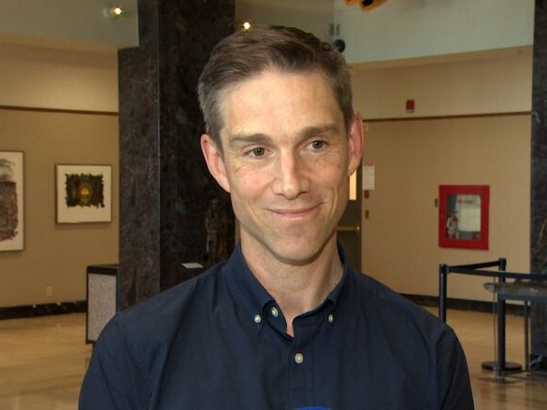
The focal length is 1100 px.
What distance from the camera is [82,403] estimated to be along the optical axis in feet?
6.29

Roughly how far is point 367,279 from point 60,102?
14719 mm

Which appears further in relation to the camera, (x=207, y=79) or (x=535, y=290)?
(x=535, y=290)

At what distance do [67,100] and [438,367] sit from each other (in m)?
14.9

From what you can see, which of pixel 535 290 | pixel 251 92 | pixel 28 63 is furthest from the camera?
pixel 28 63

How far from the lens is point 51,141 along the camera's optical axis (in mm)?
16318

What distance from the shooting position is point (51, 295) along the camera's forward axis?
1651 centimetres

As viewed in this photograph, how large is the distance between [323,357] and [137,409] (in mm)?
331

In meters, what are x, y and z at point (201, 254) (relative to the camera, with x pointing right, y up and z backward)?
(-0.78, -0.54, -12.02)

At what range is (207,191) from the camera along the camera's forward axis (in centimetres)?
1201

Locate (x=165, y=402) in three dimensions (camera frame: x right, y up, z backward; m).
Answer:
(-0.18, -0.33, -1.86)

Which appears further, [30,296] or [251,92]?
[30,296]

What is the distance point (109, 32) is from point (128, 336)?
10339 mm

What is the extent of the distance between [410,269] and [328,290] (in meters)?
15.8

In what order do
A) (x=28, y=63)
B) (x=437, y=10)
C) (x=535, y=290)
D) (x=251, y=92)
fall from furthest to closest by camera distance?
1. (x=28, y=63)
2. (x=437, y=10)
3. (x=535, y=290)
4. (x=251, y=92)

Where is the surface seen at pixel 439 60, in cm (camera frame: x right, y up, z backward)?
(209, 182, -1378)

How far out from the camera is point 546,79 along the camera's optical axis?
11.2 metres

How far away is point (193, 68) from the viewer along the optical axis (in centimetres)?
1195

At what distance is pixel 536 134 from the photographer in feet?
37.4

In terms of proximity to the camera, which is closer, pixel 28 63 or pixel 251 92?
pixel 251 92

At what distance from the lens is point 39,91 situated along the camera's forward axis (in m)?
16.1

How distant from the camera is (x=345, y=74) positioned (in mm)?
1940

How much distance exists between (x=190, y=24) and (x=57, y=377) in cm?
398
